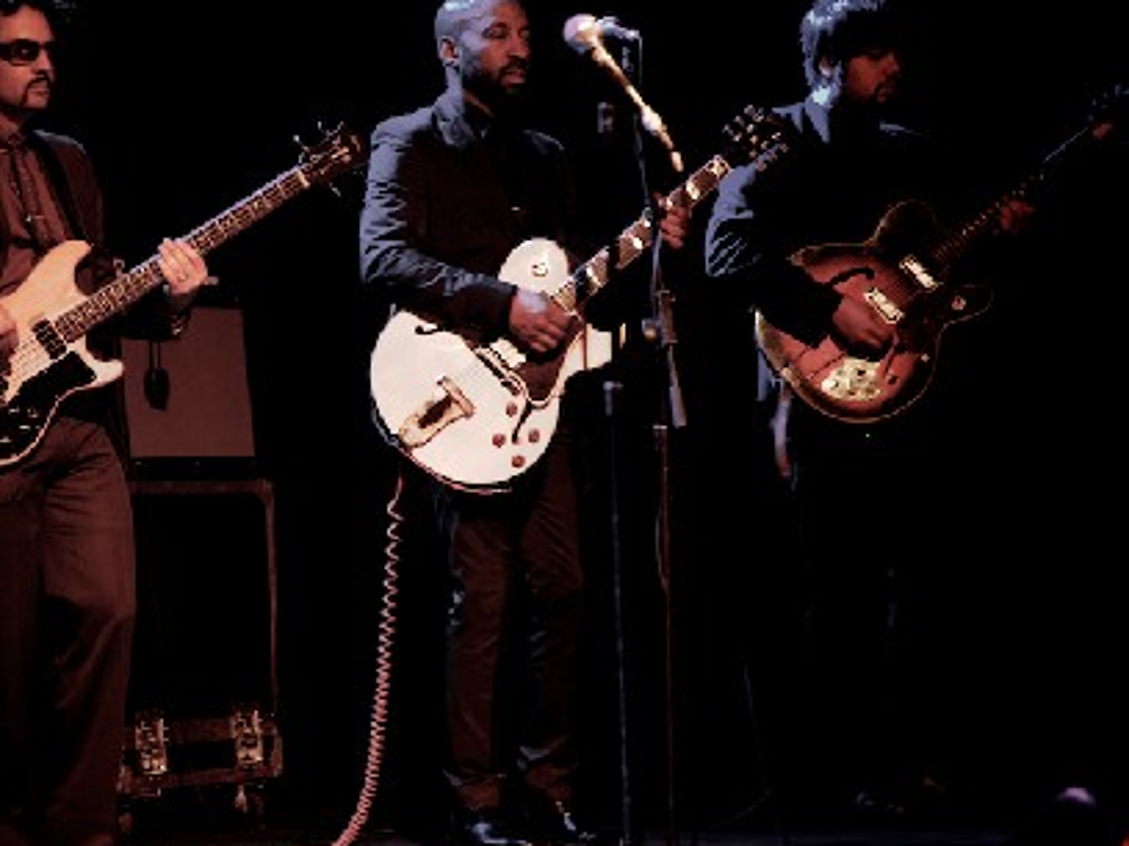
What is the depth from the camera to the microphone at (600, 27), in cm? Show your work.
Edge pixels: (562, 35), (638, 31)
Actual size across the view: about 15.2 cm
Apparent size = sqrt((638 - 562)^2 + (35 - 31)^2) = 76 px
Focal length: about 2020 px
Depth = focal length * actual size / apparent size = 2020 * 15.2 / 76 = 404.0 cm
